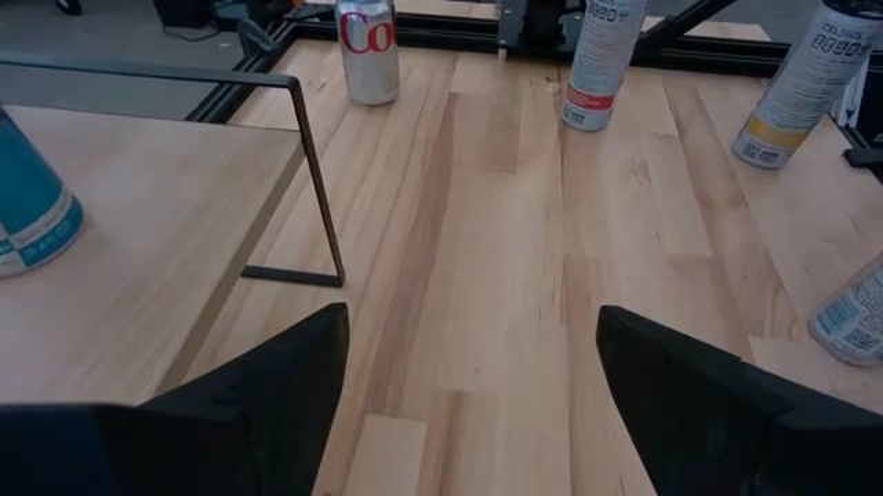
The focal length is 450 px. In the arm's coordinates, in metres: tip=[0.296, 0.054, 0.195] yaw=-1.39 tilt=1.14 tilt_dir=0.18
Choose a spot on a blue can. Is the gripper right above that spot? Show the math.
Blue can: pixel (42, 208)
Spot straight below the gripper: below the picture
Offset right in the picture ≈ -0.179 m
Offset up in the picture ≈ 0.081 m
Picture right, in the arm's axes = (cos(yaw), sin(yaw)) = (cos(-1.39), sin(-1.39)) = (0.180, -0.984)
Picture up, in the arm's axes = (-sin(yaw), cos(yaw)) = (0.984, 0.180)
Move = offset right · picture right + offset up · picture up = -0.179 · (0.180, -0.984) + 0.081 · (0.984, 0.180) = (0.047, 0.191) m
Target = tip + move = (0.296, 0.054) + (0.047, 0.191) = (0.343, 0.245) m
Distance to move = √(0.047² + 0.191²) = 0.197 m
Lined up (within 0.02 m)? 0.197 ≥ 0.02, so no
